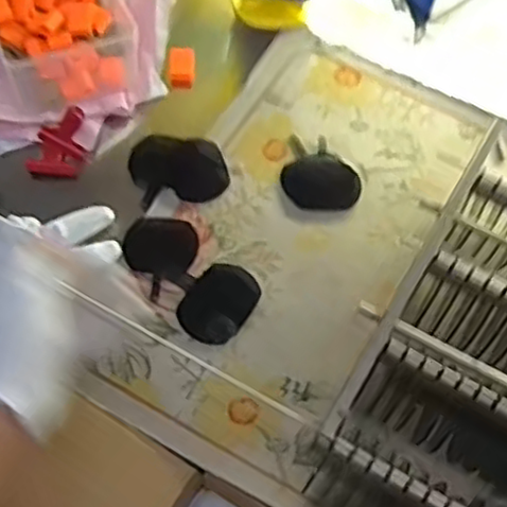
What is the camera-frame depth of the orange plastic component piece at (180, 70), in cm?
61.7
